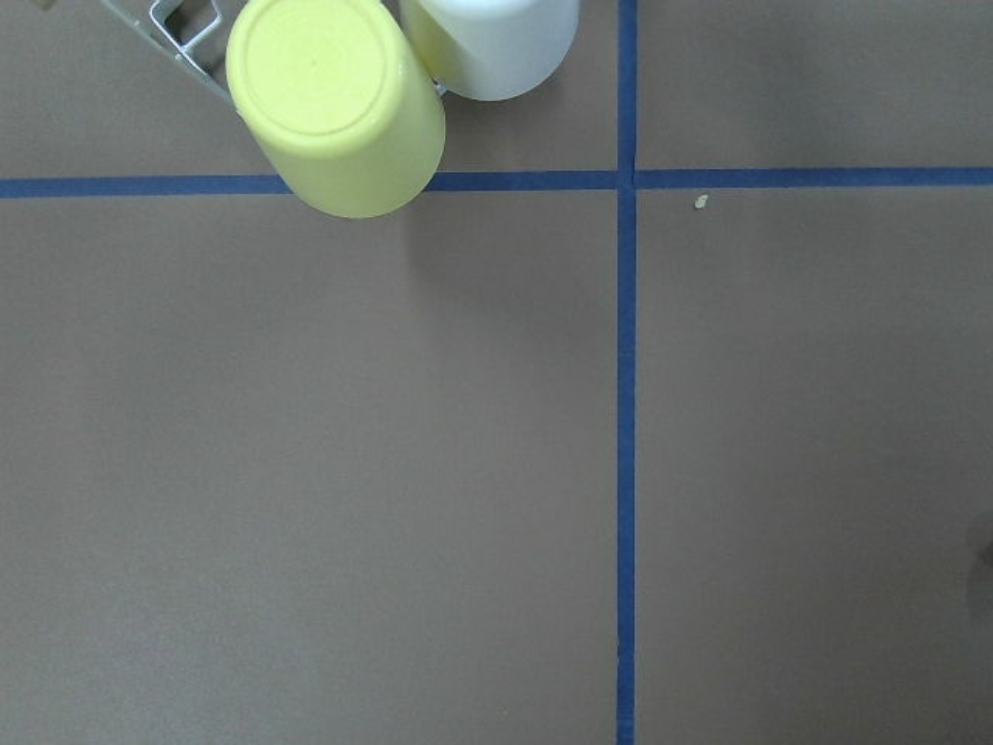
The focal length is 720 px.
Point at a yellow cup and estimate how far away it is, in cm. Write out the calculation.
Pixel: (332, 92)
Edge pixels: (260, 143), (412, 50)
Size in the image = √((412 − 260)² + (143 − 50)²) = 178 px
Physical size ≈ 5.7 cm
Distance = focal length × physical size / size in the image = 720 × 5.7 / 178 = 23.1 cm
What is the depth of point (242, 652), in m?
0.400
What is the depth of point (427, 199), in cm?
37.9
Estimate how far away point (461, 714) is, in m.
0.404
